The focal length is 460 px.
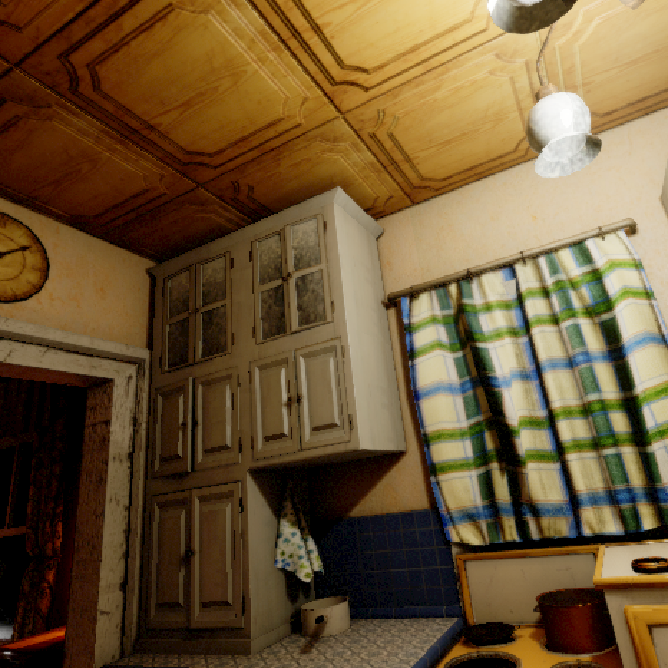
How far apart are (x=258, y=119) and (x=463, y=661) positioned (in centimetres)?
227

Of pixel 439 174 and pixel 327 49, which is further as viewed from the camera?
pixel 439 174

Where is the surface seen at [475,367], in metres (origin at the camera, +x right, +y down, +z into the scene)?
(0.69, 0.16, 2.17)

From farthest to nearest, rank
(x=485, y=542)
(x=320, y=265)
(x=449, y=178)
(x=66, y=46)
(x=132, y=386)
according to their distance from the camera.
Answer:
(x=132, y=386), (x=449, y=178), (x=320, y=265), (x=485, y=542), (x=66, y=46)

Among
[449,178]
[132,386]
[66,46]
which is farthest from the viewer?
[132,386]

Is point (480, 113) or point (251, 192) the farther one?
point (251, 192)

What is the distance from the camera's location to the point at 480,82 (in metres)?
1.85

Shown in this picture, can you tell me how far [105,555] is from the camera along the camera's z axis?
2.37 m

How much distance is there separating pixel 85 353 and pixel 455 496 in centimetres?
200

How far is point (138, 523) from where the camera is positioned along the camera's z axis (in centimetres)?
250

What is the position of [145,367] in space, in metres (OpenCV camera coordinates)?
(-1.06, 0.19, 2.77)

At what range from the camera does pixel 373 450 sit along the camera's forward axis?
6.72 feet

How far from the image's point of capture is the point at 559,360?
2.00m

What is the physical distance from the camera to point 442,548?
213 centimetres

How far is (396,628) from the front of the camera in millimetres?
2004

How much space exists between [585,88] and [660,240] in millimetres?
762

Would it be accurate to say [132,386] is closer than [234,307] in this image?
No

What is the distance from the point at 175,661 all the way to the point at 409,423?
1.43 metres

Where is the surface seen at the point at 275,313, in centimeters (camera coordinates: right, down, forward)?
(-28, -11, 238)

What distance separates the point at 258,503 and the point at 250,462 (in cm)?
20

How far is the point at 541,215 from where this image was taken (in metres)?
2.24

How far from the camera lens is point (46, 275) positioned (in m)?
2.46

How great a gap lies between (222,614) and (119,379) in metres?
1.31
